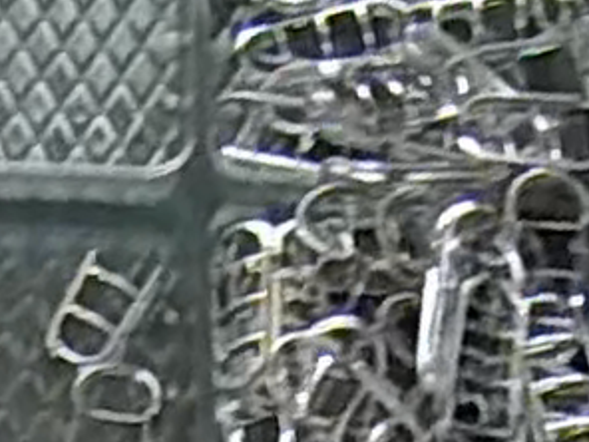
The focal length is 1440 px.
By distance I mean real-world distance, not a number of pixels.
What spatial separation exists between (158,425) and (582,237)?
0.401 ft

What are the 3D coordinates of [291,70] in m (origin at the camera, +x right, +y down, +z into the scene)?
(-0.001, -0.044, 0.426)

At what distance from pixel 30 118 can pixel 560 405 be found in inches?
6.56

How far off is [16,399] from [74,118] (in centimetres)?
8.9

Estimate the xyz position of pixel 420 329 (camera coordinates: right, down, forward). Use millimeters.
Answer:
(32, 28, 381)

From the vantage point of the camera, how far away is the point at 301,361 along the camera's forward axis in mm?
370

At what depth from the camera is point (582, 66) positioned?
0.421 meters

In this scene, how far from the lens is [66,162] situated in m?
0.410

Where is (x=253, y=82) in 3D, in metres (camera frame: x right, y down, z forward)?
(-0.012, -0.041, 0.424)

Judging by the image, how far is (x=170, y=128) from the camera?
1.376 feet

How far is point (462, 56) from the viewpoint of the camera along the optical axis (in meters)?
0.425

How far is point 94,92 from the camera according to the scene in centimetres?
42.3

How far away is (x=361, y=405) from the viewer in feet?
1.210

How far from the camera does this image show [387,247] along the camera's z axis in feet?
1.284

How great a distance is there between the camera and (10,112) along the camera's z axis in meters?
0.417

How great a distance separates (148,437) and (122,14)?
0.450 ft
